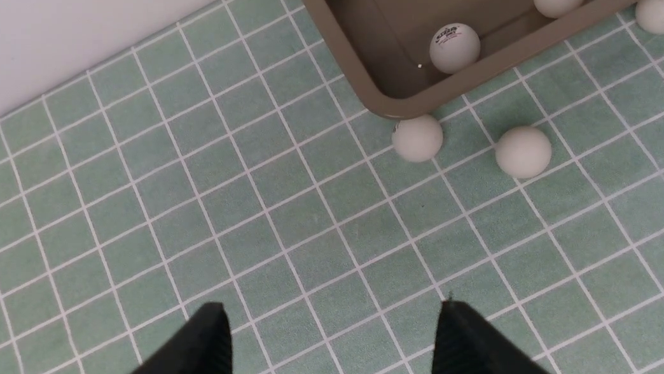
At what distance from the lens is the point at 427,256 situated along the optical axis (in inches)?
17.91

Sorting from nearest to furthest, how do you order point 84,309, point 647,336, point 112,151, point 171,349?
1. point 171,349
2. point 647,336
3. point 84,309
4. point 112,151

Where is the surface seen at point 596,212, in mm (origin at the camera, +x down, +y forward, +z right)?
(20, 448, 203)

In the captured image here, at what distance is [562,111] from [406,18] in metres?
0.153

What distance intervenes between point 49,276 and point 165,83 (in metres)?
0.198

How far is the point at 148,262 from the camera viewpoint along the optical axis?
48.2 cm

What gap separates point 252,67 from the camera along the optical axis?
521 millimetres

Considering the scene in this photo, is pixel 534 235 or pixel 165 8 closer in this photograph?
pixel 534 235

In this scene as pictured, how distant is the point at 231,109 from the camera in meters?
0.512

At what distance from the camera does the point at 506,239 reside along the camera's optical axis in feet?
1.479

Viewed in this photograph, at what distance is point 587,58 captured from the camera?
0.482m

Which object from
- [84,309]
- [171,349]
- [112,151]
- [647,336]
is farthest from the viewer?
[112,151]

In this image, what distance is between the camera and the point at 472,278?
446 millimetres

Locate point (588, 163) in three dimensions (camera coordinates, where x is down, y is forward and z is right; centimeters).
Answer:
(-1.8, 45.9, 20.1)

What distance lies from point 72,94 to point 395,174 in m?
0.311

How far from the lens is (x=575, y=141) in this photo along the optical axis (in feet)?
1.525

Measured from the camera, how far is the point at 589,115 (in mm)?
469

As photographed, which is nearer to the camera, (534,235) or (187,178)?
(534,235)

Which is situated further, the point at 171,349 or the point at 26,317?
the point at 26,317

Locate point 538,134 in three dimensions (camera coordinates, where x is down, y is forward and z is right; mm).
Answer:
(-39, 436, 154)

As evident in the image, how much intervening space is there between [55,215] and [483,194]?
0.369m

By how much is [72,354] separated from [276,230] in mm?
196

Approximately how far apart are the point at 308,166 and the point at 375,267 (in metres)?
0.103
